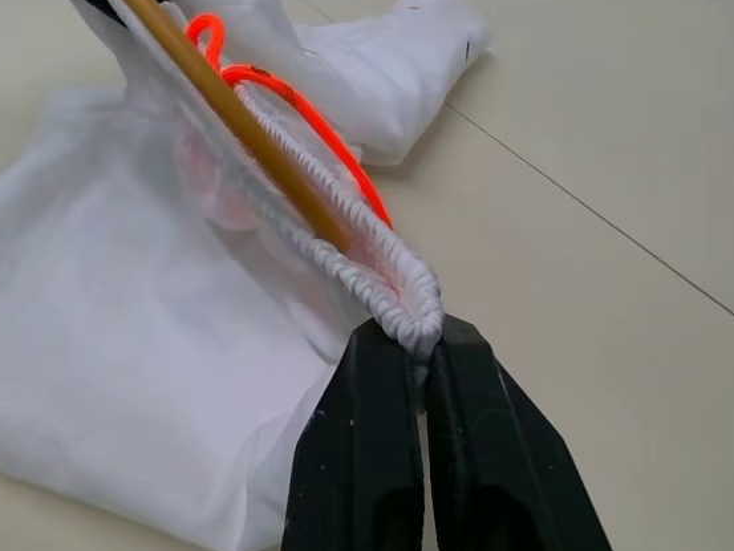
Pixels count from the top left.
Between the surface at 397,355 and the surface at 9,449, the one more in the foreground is the surface at 397,355.
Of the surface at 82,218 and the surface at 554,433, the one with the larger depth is the surface at 82,218.
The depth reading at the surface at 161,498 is 18.3cm.
